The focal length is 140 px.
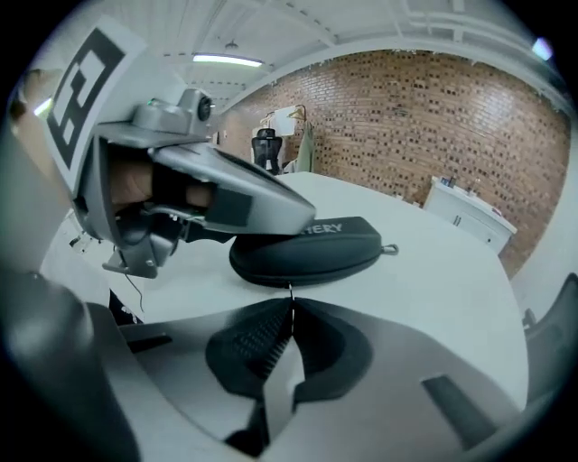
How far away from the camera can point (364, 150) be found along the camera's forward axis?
1.616 metres

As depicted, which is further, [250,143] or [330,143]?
[250,143]

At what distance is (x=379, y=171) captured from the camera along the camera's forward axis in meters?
1.587

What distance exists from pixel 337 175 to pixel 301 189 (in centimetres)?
202.1

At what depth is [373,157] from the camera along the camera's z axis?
1.570m

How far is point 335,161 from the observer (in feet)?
6.645

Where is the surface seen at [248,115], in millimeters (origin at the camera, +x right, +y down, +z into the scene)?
(-1227, -3356, 3103)

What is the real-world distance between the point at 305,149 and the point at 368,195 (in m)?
1.849

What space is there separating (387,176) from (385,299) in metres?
2.015

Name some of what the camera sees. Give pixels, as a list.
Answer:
- case (312,253)

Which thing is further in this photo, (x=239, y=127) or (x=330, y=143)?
(x=239, y=127)

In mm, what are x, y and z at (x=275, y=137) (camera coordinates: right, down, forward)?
(-246, -1466, 1859)

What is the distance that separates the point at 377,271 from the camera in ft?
0.499

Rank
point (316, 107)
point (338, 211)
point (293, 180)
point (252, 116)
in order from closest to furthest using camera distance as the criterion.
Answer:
point (338, 211)
point (293, 180)
point (316, 107)
point (252, 116)

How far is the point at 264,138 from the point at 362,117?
4.697ft

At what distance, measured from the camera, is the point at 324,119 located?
71.26 inches

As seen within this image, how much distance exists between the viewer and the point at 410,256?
0.172m

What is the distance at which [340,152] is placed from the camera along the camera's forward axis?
6.233 feet
